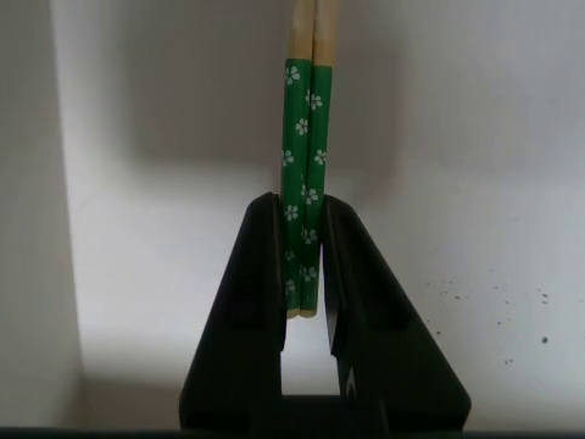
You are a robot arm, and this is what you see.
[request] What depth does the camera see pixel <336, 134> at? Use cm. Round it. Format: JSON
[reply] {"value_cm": 15}
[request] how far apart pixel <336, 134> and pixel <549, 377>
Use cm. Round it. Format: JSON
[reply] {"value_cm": 15}
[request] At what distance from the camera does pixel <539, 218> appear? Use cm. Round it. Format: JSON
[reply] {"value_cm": 16}
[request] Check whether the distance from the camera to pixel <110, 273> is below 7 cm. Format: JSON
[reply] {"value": false}
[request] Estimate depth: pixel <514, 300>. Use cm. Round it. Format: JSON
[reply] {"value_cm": 18}
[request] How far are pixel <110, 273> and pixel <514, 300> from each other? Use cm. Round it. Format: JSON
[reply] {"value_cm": 18}
